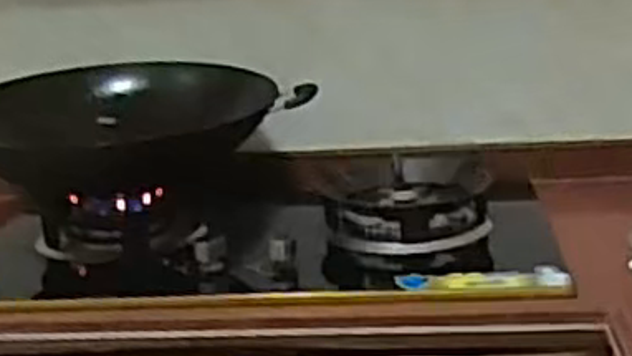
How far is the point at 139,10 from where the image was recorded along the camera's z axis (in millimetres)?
1824

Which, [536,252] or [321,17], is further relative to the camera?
[321,17]

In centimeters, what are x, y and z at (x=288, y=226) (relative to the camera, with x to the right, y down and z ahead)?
(-3.7, 6.5, 147.9)

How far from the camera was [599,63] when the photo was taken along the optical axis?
165.7 cm

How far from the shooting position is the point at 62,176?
57.00 inches

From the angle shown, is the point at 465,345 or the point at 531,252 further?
the point at 531,252

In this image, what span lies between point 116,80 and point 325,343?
582 millimetres

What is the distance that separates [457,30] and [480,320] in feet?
2.156

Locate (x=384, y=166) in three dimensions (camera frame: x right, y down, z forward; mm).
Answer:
(98, -17, 1558)

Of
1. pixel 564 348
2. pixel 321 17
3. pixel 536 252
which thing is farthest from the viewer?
pixel 321 17

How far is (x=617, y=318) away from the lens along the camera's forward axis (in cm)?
117.2

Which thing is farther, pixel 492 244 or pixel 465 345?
pixel 492 244

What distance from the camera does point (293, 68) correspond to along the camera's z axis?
1834 millimetres

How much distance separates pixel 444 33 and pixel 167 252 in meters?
0.612

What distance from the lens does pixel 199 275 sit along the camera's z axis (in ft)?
4.499

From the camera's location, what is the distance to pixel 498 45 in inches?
68.01

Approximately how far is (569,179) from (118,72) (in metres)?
0.692

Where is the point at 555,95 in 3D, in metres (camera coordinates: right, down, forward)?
(0.369, -0.128, 1.690)

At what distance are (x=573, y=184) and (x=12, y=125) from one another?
0.808m

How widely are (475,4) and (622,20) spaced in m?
0.233

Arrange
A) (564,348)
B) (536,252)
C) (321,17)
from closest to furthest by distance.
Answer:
(564,348), (536,252), (321,17)

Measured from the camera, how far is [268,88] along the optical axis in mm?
1519

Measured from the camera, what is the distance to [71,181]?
57.07 inches
